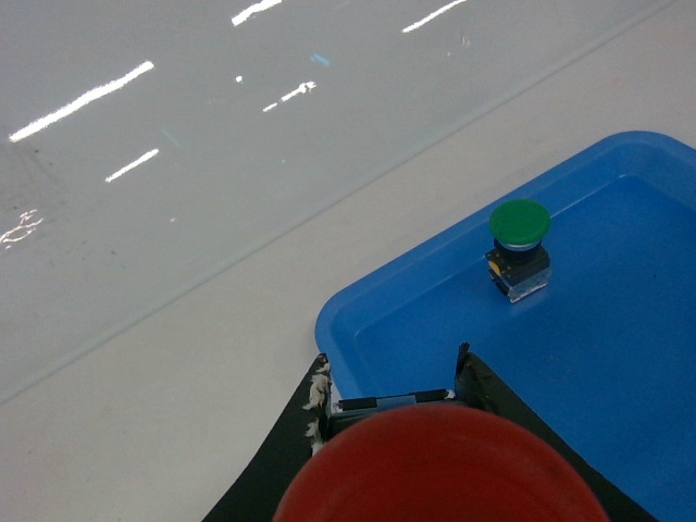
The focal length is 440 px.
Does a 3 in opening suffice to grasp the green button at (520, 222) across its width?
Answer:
Yes
